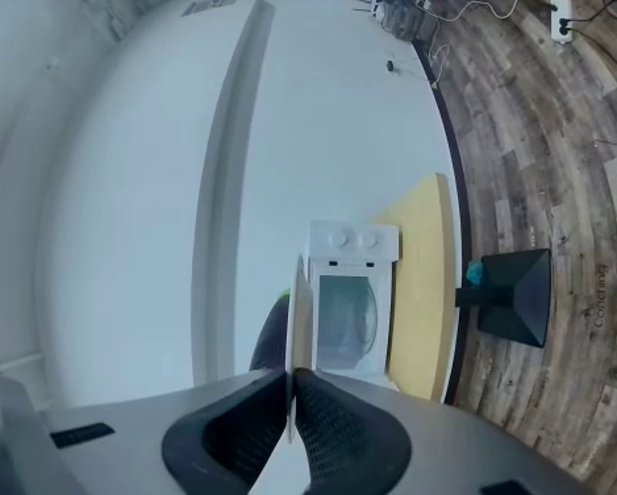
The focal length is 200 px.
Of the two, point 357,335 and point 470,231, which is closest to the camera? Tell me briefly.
I'd say point 357,335.
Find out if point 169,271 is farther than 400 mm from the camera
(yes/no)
Yes
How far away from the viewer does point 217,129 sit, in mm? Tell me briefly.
Close to 949 mm.
